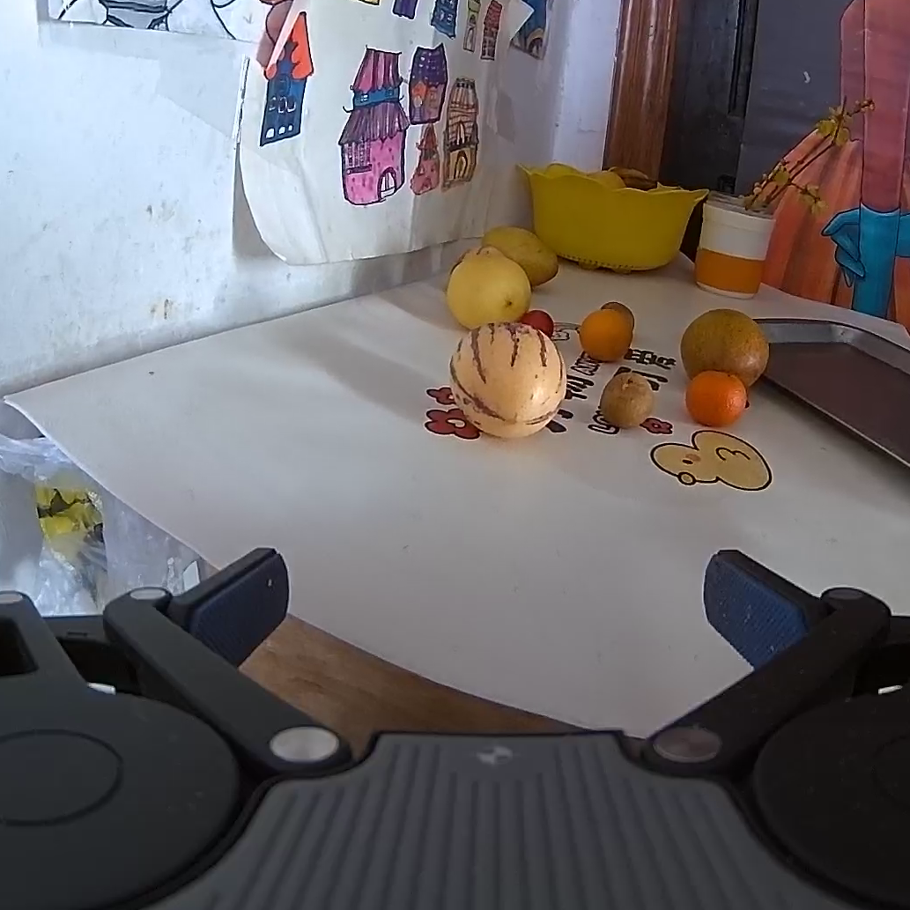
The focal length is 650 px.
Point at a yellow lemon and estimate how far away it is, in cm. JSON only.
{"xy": [489, 289], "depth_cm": 42.5}
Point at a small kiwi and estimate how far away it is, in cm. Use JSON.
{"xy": [625, 399], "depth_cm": 32.3}
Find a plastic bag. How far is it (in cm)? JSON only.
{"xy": [51, 500], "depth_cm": 22.1}
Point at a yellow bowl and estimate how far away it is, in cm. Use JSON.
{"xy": [610, 216], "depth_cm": 65.6}
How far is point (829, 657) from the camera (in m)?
0.073
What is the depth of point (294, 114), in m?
0.353
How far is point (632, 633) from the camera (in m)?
0.189
